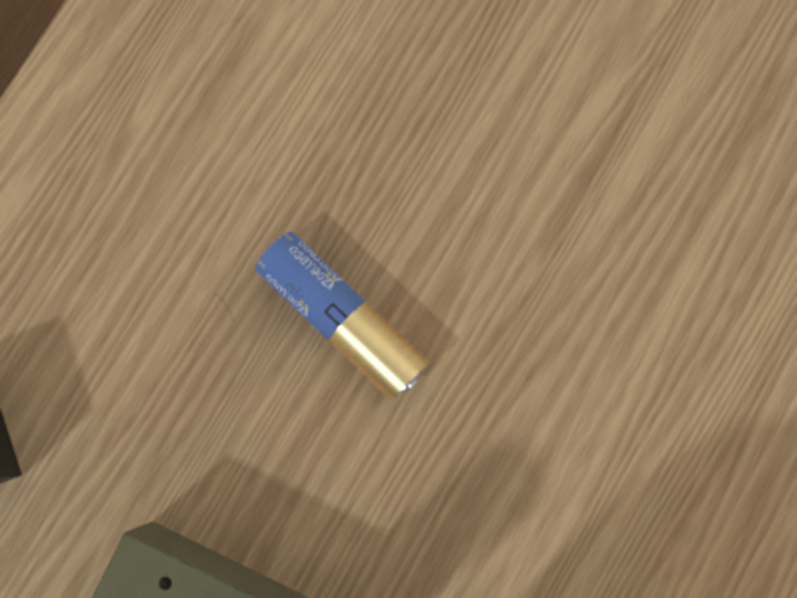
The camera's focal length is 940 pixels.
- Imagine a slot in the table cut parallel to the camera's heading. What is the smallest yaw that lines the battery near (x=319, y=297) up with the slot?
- 46 deg.
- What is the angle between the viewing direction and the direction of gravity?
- 8 deg.
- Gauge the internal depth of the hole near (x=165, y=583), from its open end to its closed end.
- 7 mm.
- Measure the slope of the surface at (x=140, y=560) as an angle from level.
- 0 deg.
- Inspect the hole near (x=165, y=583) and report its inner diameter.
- 4 mm.
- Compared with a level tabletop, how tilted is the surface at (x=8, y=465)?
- 90 deg.
